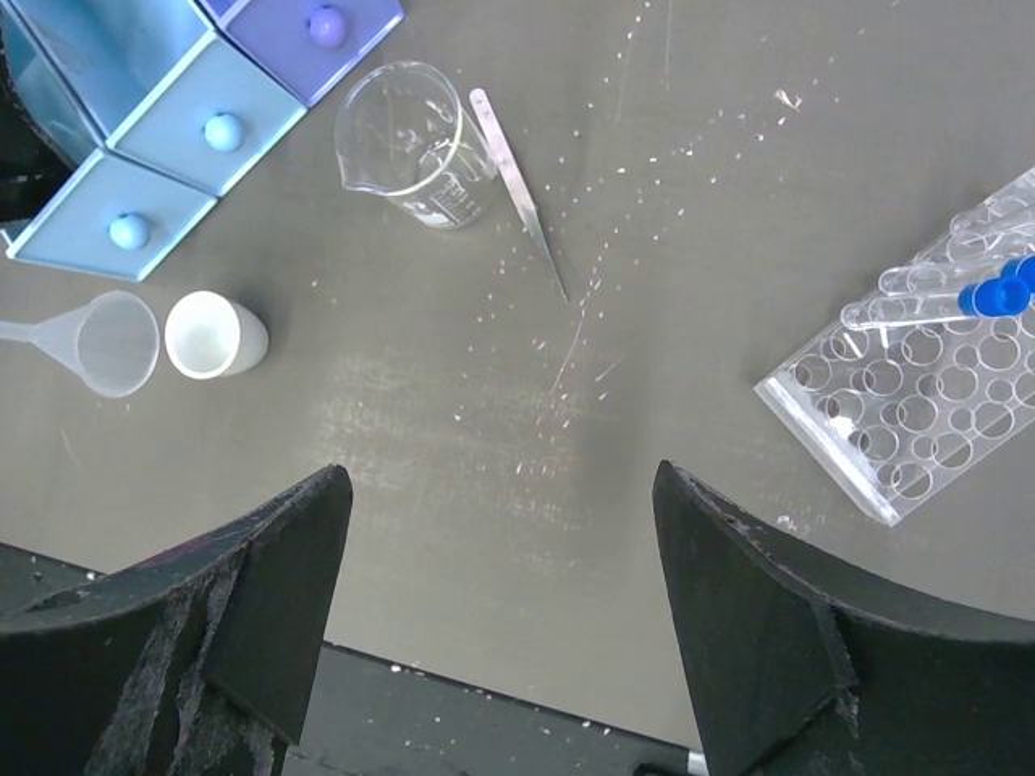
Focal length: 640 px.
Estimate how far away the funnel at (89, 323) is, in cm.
38.1
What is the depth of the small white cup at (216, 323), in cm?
33.6
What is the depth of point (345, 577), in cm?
34.3
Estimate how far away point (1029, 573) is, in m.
0.268
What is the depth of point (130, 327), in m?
0.380
